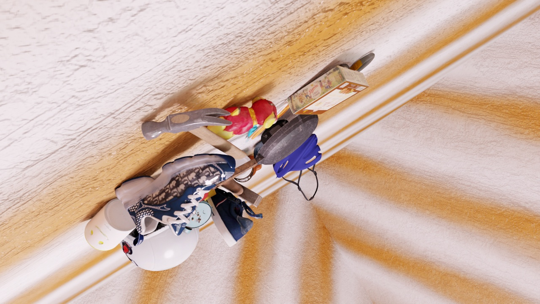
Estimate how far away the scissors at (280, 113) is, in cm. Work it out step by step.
Edges: (286, 101), (252, 139)
True size across the view: about 11.8 cm
Apparent size = sqrt((286 - 252)^2 + (139 - 101)^2) = 51 px
Focal length: about 390 px
Distance from the camera = focal length * true size / apparent size = 390 * 11.8 / 51 = 90.2 cm
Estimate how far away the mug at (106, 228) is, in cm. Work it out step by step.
Edges: (90, 245), (126, 210)
True size across the view: about 11.2 cm
Apparent size = sqrt((126 - 90)^2 + (245 - 210)^2) = 50 px
Distance from the camera = focal length * true size / apparent size = 390 * 11.2 / 50 = 87.4 cm
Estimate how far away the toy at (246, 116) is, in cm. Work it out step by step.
Edges: (208, 129), (275, 106)
True size across the view: about 13.3 cm
Apparent size = sqrt((275 - 208)^2 + (129 - 106)^2) = 71 px
Distance from the camera = focal length * true size / apparent size = 390 * 13.3 / 71 = 73.1 cm
